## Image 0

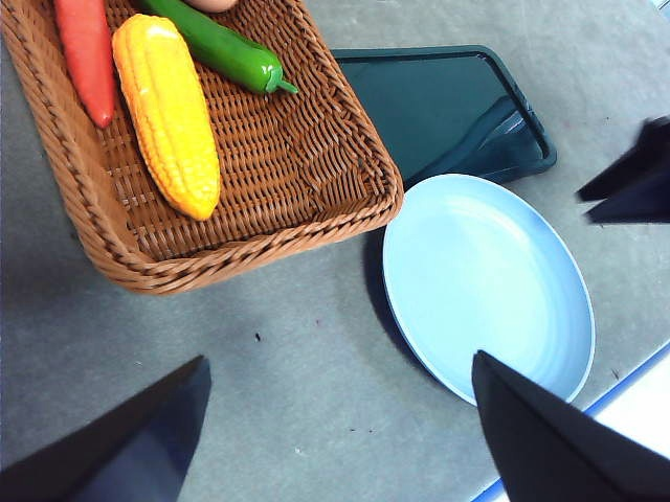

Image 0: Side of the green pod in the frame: left.
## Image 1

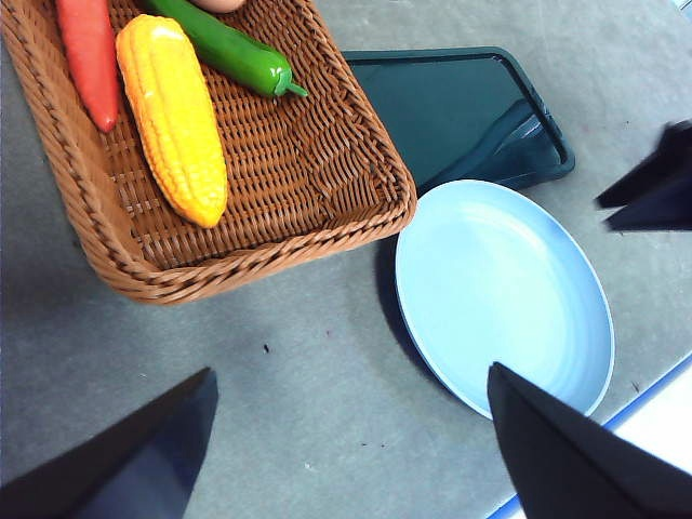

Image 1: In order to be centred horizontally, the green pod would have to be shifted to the right.
